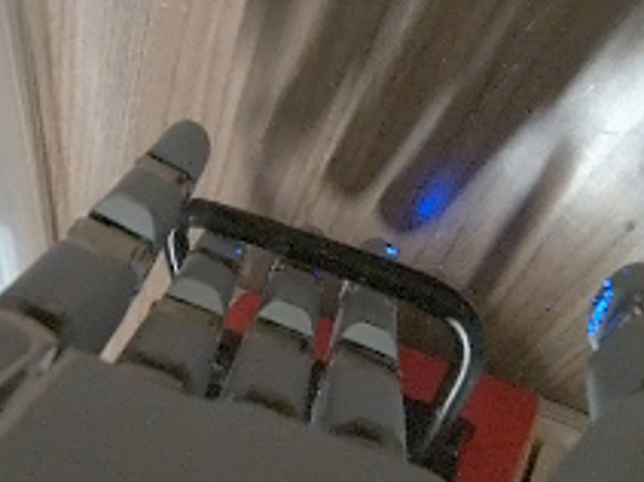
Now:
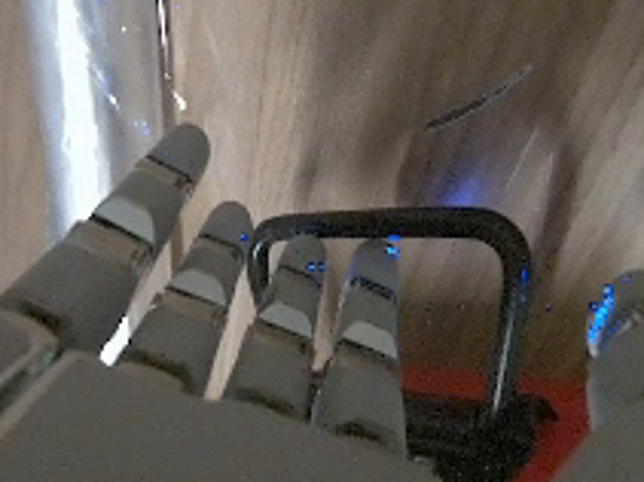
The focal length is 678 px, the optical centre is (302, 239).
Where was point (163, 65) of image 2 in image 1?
out of view
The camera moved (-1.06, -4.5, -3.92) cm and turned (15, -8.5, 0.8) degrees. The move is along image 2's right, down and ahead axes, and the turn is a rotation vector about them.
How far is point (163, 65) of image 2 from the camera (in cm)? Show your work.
Match in image 1: out of view, so can't triangulate
Depth: about 26.7 cm
